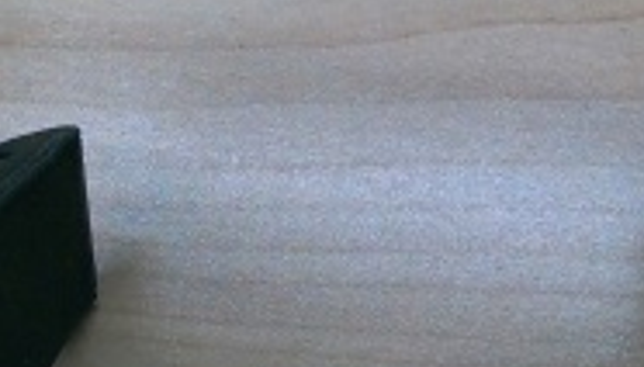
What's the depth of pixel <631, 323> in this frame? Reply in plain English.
Pixel <631, 323> appears at a camera distance of 9.9cm.
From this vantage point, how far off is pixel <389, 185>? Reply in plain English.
Along the camera's viewing axis, pixel <389, 185> is 10.7cm out.
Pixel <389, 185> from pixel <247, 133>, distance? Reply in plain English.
Pixel <389, 185> and pixel <247, 133> sit about 2.2cm from each other.
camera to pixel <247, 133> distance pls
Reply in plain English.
Measured from the camera, pixel <247, 133> is 11.1cm away.
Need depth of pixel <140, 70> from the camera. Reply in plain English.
Looking through the camera, pixel <140, 70> is about 11.5cm away.
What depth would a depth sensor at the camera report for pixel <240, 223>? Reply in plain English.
Along the camera's viewing axis, pixel <240, 223> is 10.5cm out.
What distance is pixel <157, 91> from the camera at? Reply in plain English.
Pixel <157, 91> sits 11.4cm from the camera.
